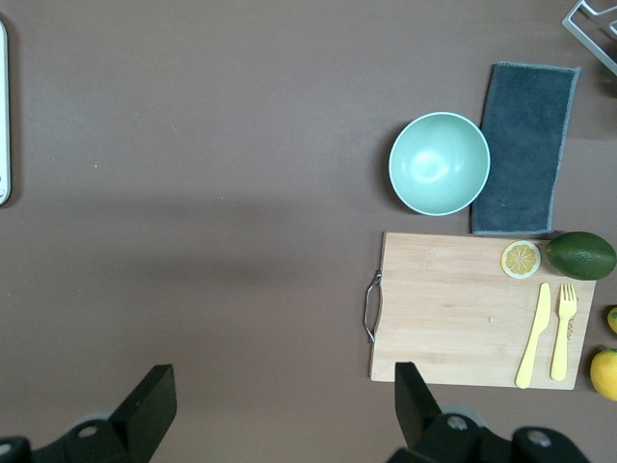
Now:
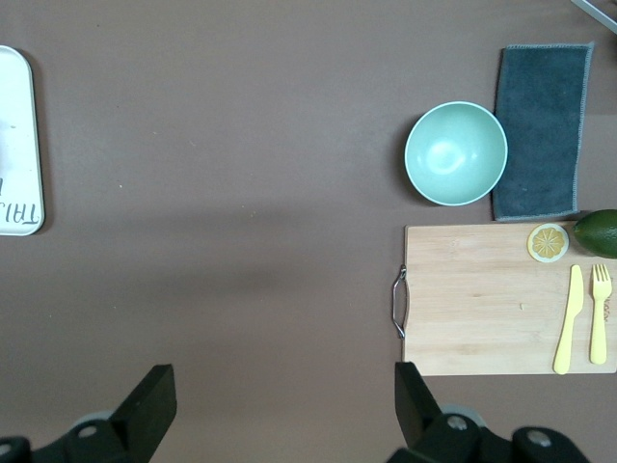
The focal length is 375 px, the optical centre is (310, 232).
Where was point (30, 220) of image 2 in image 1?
out of view
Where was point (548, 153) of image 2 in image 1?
[528, 172]
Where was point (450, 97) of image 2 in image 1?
[439, 107]
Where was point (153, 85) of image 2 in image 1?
[138, 64]
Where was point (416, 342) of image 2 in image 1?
[385, 348]
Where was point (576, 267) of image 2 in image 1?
[546, 285]
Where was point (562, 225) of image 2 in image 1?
[536, 243]
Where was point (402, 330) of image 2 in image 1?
[372, 335]
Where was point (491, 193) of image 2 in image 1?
[470, 206]
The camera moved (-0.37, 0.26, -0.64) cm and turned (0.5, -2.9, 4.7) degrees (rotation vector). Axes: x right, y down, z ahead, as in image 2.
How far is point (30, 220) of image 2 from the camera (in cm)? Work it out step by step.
Match in image 1: out of view, so can't triangulate
Estimated depth: about 55.6 cm
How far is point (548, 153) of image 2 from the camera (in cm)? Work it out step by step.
Match in image 1: (528, 172)
Lens distortion: small
Corrected for the turn = (528, 172) rotated by (-0.5, 2.9, -4.7) degrees = (548, 155)
Disparity in y = 155 - 153 = 2 px, too small to triangulate
Estimated depth: about 52.6 cm
